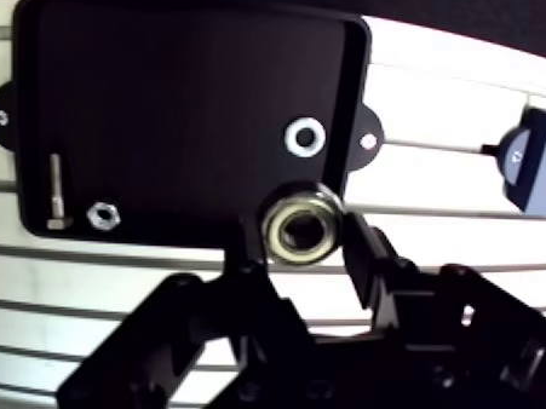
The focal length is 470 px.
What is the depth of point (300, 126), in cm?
26.9
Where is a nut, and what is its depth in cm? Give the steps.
Position in the image: (104, 213)
Edges: (86, 217), (120, 217)
Span in pixels = 120 − 86 = 34 px
Physical span ≈ 2.1 cm
Depth = focal length × physical span ÷ span in pixels = 470 × 2.1 ÷ 34 = 29.0 cm
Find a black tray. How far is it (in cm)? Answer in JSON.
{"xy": [183, 86], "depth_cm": 25.9}
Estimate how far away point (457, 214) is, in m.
0.312
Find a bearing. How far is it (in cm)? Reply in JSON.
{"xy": [303, 226], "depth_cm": 17.9}
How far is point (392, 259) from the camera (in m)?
0.137
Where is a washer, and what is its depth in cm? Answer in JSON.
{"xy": [303, 137], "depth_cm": 27.4}
